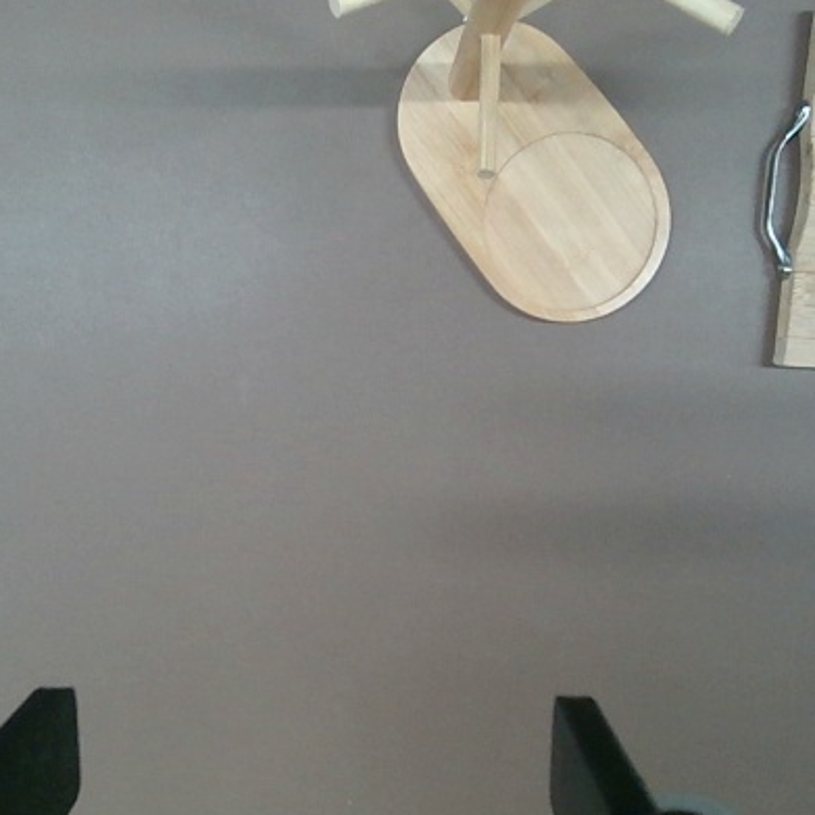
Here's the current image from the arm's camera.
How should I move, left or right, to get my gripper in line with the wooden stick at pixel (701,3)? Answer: Should be right.
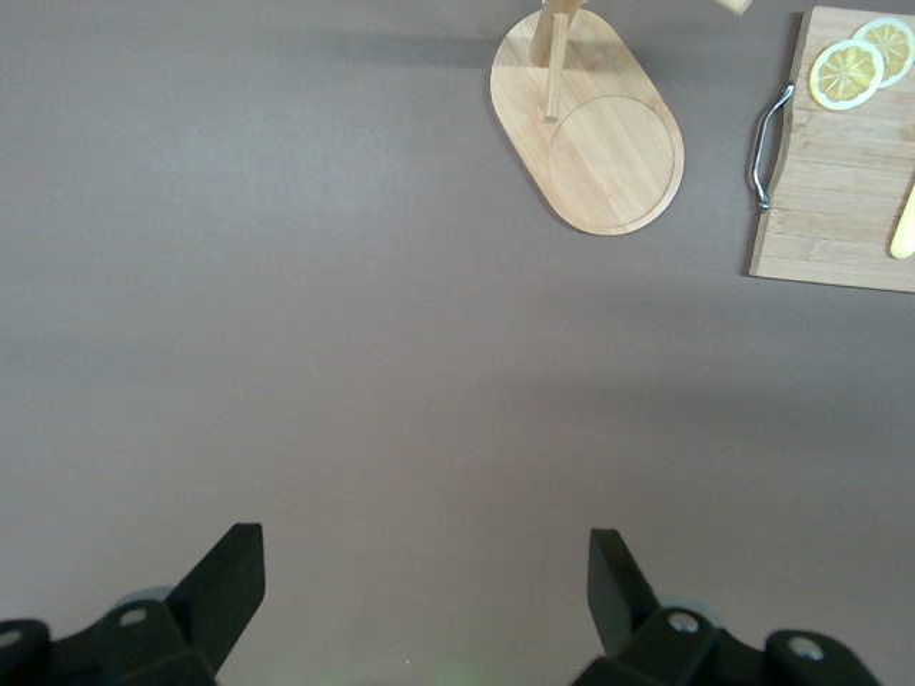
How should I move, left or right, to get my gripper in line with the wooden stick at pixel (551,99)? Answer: Should be right.
